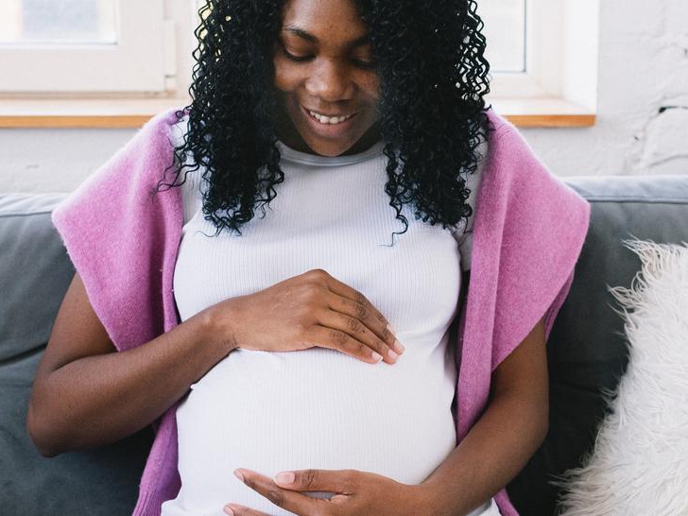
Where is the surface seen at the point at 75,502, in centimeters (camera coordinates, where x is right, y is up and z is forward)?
(-36, -33, 124)

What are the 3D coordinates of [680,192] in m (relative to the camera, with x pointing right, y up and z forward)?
(0.51, 0.10, 1.34)

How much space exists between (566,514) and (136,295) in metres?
0.63

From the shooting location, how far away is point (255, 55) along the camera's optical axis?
106 centimetres

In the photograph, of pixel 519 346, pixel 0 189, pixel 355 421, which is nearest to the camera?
pixel 355 421

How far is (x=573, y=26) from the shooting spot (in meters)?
1.79

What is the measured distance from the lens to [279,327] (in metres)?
1.03

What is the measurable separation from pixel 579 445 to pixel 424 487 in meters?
0.35

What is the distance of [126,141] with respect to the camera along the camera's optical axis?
1.66 m

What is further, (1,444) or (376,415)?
(1,444)

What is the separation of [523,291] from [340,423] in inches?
13.2

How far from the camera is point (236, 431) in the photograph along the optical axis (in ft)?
3.40

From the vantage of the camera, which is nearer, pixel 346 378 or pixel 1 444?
pixel 346 378

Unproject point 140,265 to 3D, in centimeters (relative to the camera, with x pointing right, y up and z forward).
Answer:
(-26, -1, 116)

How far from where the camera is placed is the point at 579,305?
1.27m

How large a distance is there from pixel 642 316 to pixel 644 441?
18 cm

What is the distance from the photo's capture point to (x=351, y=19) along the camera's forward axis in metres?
1.02

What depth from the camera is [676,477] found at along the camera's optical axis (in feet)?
3.43

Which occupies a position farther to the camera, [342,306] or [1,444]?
[1,444]

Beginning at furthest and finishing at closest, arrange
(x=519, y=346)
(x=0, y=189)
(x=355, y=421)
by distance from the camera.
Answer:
(x=0, y=189), (x=519, y=346), (x=355, y=421)

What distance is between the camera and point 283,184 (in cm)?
116

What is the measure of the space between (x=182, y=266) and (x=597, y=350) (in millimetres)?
586

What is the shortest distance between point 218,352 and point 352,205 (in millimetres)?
247
